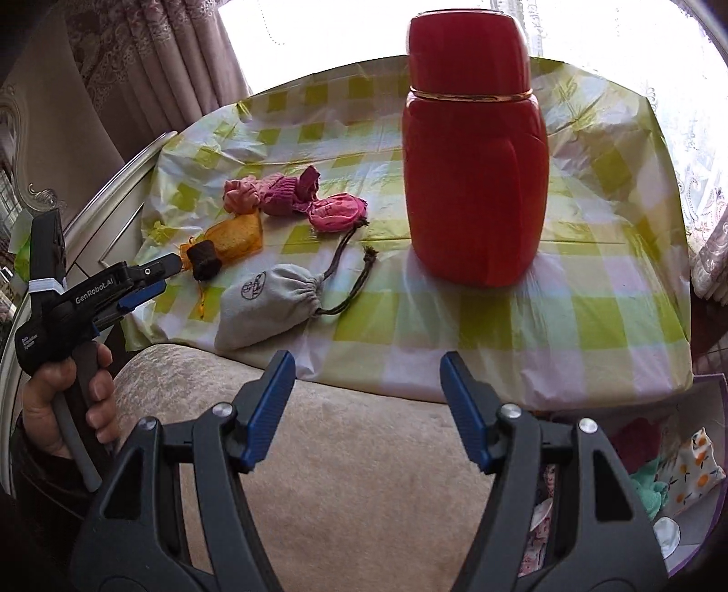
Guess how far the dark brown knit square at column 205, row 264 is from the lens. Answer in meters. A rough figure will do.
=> 0.34 m
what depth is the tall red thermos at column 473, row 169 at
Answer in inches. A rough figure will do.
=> 6 in
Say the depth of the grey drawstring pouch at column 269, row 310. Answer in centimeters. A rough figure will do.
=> 25 cm
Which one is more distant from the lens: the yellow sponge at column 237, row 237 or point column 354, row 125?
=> Point column 354, row 125
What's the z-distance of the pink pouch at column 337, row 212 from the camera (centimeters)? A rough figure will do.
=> 35 cm
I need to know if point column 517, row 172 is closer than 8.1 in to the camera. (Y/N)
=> Y
